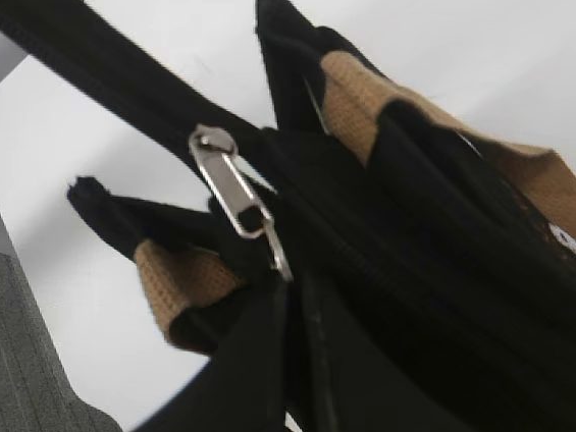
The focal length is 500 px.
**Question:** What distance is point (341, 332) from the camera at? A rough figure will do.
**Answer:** Looking through the camera, point (341, 332) is about 9 cm away.

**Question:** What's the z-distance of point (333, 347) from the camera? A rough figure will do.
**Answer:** The distance from the camera to point (333, 347) is 8 cm.

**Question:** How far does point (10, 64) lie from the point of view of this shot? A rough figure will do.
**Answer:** Seen from the camera, point (10, 64) lies at a depth of 59 cm.

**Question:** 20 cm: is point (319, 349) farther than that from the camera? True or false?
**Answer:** False

